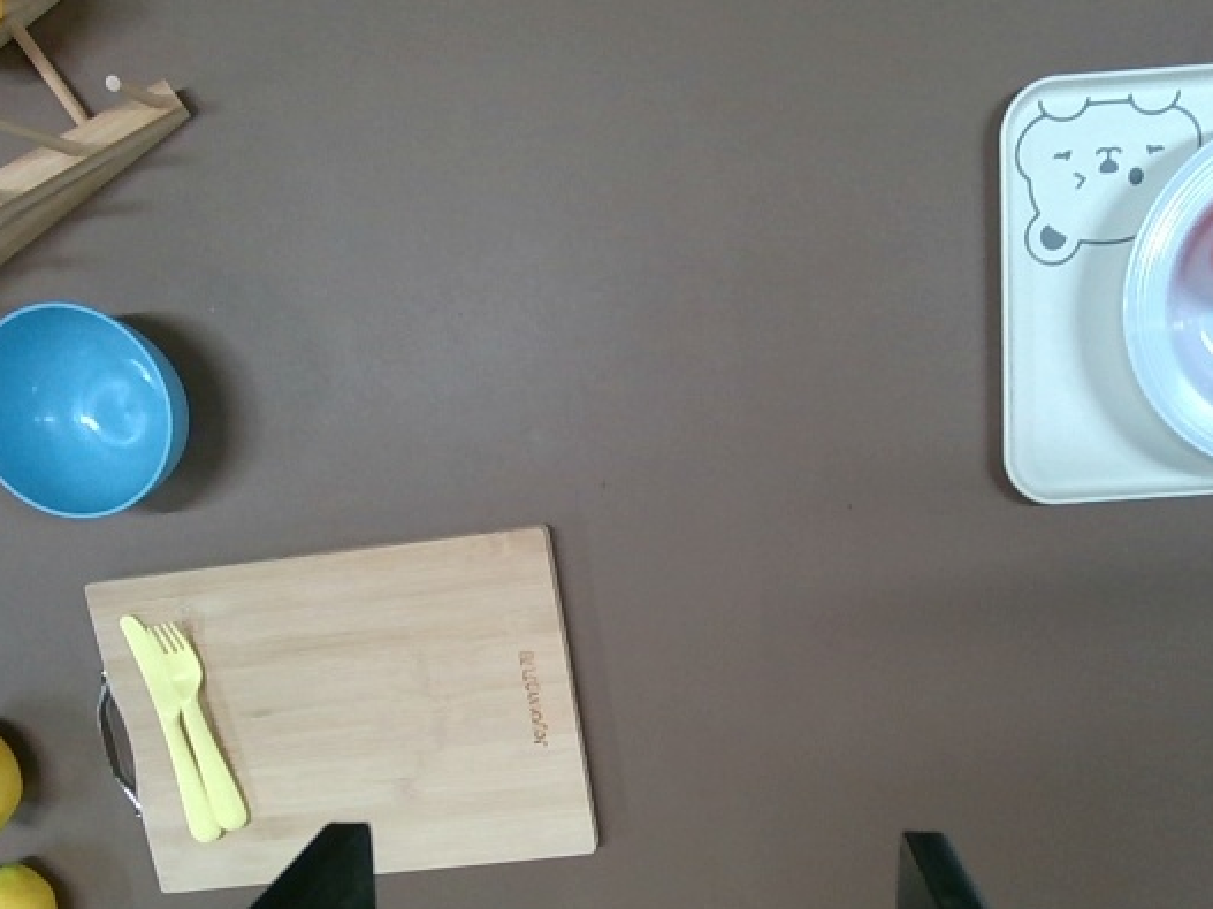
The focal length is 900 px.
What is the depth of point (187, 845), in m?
0.651
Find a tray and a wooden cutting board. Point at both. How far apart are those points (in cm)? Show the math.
Tray: pixel (1092, 143), depth ≈ 56.0 cm
Wooden cutting board: pixel (392, 684), depth ≈ 62.4 cm
Gap across the image ≈ 58.1 cm
Depth gap = 62.4 − 56.0 = 6.4 cm
Straight-line distance = √(gap across the image² + depth gap²) = √(58.1² + 6.4²) = 58.5 cm
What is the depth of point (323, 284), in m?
0.591
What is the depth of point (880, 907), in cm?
65.5
